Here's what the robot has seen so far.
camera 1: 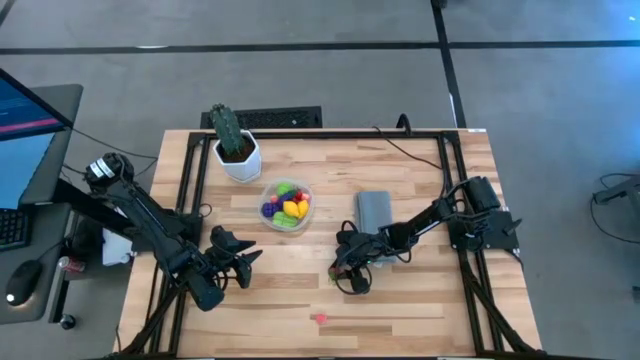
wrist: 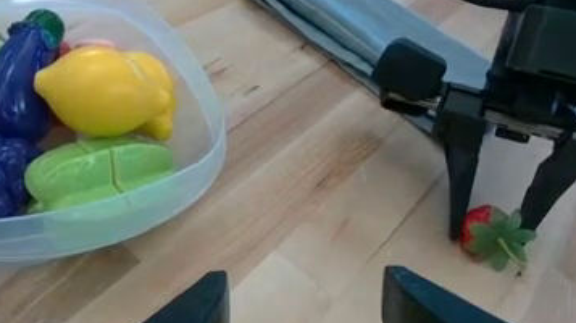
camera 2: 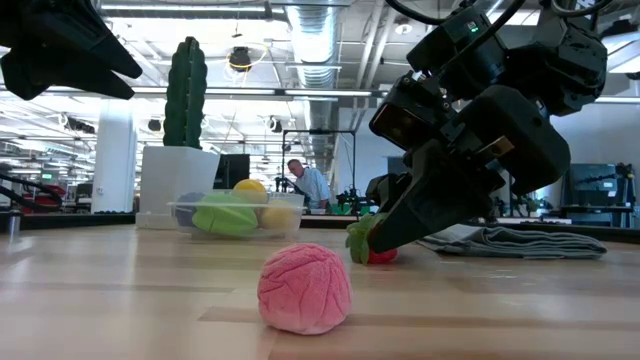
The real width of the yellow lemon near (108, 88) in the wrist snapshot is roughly 4.7 cm.
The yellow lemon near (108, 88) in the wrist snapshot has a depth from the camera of 24.8 cm.
